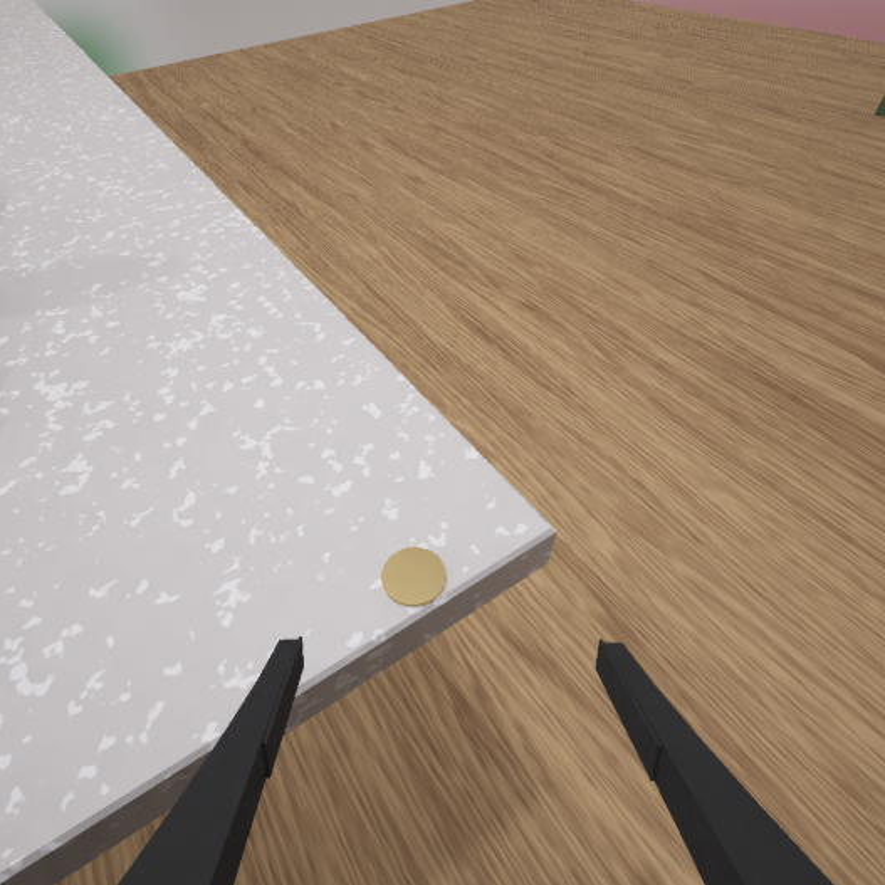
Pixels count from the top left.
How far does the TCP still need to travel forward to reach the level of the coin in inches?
2.6 inches.
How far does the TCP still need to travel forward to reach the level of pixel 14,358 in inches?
7.9 inches.
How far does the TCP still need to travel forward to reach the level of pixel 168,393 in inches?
6.5 inches.
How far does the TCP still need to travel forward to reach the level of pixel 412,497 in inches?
3.9 inches.
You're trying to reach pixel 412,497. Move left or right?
Left.
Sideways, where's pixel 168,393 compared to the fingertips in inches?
Left by 5.5 inches.
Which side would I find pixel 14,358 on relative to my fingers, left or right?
Left.
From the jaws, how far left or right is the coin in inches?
Left by 0.4 inches.
